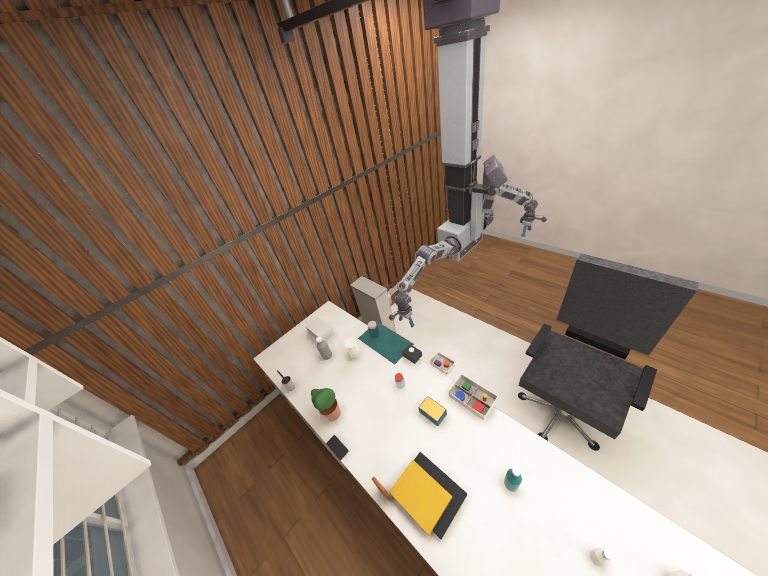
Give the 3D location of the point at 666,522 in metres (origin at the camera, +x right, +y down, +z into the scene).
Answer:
(1.076, 0.893, 1.063)

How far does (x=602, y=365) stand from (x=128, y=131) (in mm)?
2890

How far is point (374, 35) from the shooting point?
205.8 centimetres

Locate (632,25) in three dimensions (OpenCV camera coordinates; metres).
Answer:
(1.888, -1.994, 2.121)

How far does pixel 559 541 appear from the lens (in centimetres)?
107.6

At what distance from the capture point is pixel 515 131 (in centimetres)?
307.9

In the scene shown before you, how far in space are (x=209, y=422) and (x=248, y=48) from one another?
101.39 inches

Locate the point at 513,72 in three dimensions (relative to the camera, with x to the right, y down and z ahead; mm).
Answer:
(1293, -2152, 2788)

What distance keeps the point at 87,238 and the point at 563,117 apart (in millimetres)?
3758

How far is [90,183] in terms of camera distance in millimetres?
1311

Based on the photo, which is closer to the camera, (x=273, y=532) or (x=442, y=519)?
(x=442, y=519)

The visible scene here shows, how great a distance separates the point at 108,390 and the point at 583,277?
2.84 metres

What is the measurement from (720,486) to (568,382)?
3.283ft

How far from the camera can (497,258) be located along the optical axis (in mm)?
3555

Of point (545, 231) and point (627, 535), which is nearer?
point (627, 535)

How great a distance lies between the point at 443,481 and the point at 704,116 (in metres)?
3.21

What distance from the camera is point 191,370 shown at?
1.97m

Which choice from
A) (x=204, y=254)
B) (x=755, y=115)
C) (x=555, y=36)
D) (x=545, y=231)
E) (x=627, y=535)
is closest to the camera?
(x=627, y=535)

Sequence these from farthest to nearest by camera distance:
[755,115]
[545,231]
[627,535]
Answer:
[545,231], [755,115], [627,535]

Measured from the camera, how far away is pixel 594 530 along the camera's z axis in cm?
108.1

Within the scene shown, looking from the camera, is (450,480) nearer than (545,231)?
Yes

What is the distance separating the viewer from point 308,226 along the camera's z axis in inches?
87.90

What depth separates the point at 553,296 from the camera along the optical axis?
115.45 inches
